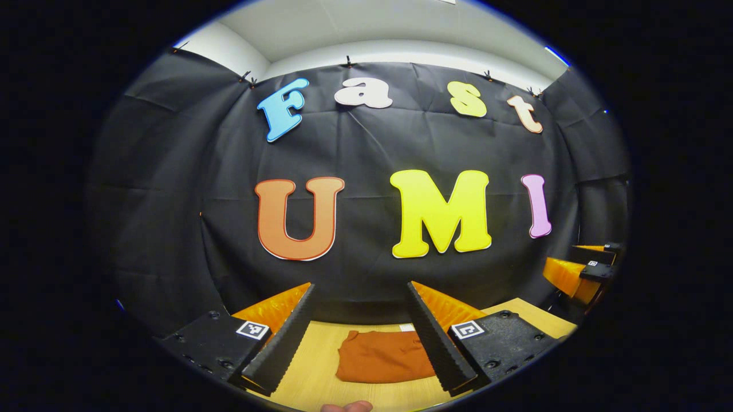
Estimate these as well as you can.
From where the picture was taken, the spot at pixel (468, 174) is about 21.2 inches away.
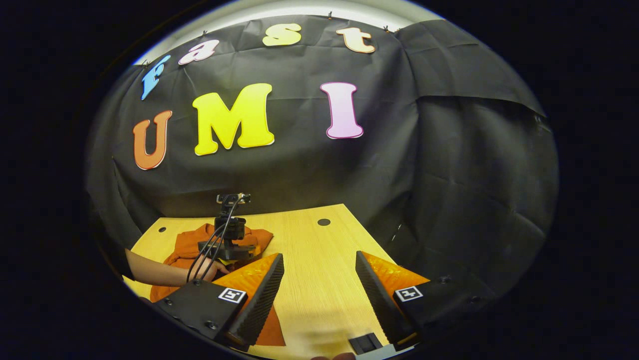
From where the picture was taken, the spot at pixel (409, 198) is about 30.2 inches away.
